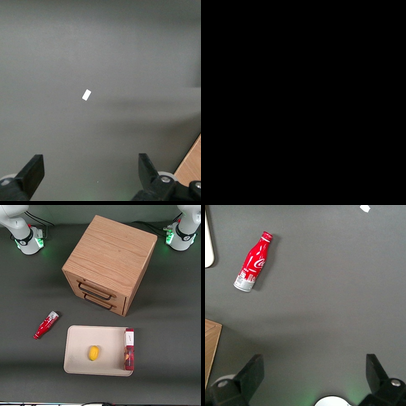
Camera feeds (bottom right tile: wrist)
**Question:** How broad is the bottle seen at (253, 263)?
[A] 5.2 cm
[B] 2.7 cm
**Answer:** [A] 5.2 cm

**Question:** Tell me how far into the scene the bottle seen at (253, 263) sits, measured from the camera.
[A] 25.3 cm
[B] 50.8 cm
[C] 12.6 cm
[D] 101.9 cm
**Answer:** [B] 50.8 cm

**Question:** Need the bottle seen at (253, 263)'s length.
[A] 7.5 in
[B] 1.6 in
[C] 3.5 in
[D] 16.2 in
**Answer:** [A] 7.5 in

